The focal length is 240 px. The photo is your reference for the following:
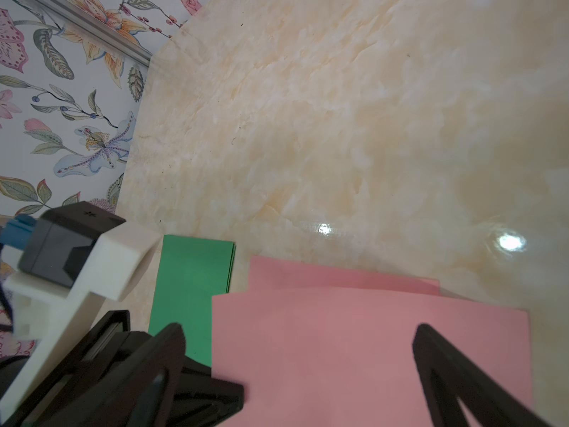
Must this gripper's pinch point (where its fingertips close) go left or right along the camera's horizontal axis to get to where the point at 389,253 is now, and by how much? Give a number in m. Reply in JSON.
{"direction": "right", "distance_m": 0.075}

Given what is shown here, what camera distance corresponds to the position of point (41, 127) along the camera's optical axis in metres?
0.588

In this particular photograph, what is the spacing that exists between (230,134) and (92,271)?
28.0 cm

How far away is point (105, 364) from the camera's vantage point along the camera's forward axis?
0.138 meters

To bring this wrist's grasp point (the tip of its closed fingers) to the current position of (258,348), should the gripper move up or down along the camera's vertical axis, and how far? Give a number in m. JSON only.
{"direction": "down", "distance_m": 0.033}

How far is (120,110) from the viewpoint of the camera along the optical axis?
2.286ft

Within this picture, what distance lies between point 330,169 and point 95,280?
0.186m

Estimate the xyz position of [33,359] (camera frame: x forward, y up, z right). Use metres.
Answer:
(0.113, -0.059, -0.108)

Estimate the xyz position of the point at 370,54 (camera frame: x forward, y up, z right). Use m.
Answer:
(0.220, 0.142, 0.083)

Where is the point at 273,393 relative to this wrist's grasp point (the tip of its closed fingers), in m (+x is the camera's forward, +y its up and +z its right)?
(0.061, -0.060, -0.013)

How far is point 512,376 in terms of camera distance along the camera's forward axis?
4.94 inches

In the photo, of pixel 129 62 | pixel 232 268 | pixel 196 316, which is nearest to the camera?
pixel 232 268

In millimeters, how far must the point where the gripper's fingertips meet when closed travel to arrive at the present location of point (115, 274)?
87

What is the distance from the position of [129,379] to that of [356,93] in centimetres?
24.3

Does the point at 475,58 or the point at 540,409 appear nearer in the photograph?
the point at 540,409

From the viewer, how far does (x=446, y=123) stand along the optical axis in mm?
167

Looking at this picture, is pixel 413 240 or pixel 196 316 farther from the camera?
pixel 196 316

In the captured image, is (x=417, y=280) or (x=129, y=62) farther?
(x=129, y=62)

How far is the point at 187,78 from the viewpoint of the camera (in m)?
0.503

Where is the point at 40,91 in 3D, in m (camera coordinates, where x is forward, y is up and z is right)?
(0.583, 0.265, -0.567)

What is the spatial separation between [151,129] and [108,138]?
0.182 meters

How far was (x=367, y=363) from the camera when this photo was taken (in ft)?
0.564

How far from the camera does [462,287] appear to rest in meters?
0.147

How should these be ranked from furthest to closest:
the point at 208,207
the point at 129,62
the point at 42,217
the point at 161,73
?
the point at 129,62 → the point at 161,73 → the point at 208,207 → the point at 42,217

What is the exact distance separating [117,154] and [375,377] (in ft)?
2.606

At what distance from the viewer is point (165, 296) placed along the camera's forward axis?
1.283 ft

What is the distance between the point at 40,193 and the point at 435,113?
802 millimetres
